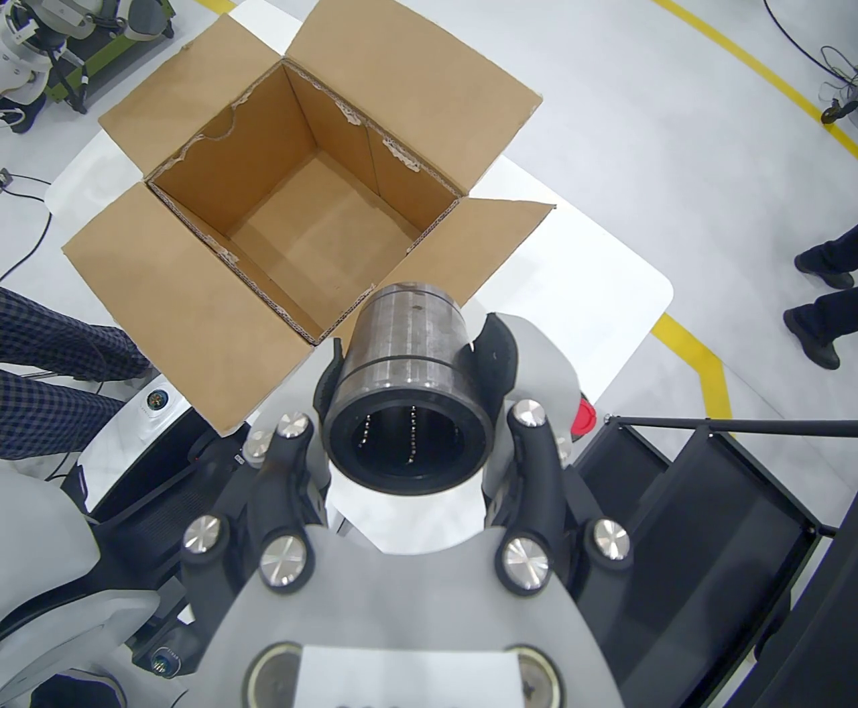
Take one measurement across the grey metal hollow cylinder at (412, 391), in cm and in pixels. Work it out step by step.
True span ≈ 4.9 cm
Opposite edges: (342, 367), (490, 418)
Span in pixels = √((490 − 342)² + (418 − 367)²) = 157 px
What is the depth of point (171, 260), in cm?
33.6
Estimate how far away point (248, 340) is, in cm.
32.4
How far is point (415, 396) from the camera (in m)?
0.087
